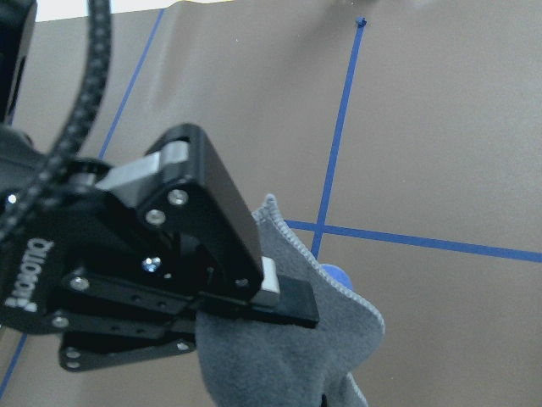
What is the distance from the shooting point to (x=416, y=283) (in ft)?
1.394

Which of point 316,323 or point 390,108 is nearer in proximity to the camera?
point 316,323

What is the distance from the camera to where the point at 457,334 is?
0.394m

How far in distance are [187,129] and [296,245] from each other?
0.084m

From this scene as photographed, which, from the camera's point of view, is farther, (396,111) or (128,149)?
(128,149)

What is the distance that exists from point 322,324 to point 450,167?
0.345m

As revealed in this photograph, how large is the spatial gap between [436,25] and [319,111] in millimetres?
199

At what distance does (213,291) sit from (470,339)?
34.0 cm

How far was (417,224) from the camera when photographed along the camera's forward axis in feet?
1.473

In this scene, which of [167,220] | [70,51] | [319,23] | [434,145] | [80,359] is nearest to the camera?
[167,220]

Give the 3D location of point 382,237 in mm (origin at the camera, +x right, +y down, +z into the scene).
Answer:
(128, 41, 456)

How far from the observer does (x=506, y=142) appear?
0.451 metres

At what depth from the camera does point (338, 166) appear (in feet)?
1.671

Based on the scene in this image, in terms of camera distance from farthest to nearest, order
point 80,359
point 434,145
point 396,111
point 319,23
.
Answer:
point 319,23, point 396,111, point 434,145, point 80,359

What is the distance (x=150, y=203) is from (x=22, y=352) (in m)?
0.585

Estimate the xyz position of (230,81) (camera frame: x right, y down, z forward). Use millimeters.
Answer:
(-66, -193, 630)

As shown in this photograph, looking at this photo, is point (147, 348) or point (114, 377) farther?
point (114, 377)

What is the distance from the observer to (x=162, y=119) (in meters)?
0.648

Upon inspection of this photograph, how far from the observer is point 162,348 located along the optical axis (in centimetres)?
16.4

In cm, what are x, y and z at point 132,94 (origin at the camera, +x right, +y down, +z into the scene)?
(-24.8, -19.1, 69.5)

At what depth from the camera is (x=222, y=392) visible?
0.541 ft

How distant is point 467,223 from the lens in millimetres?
431

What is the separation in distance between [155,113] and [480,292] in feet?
1.774
